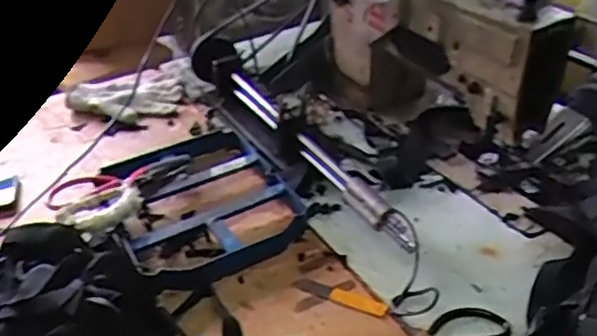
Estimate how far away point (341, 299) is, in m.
0.691
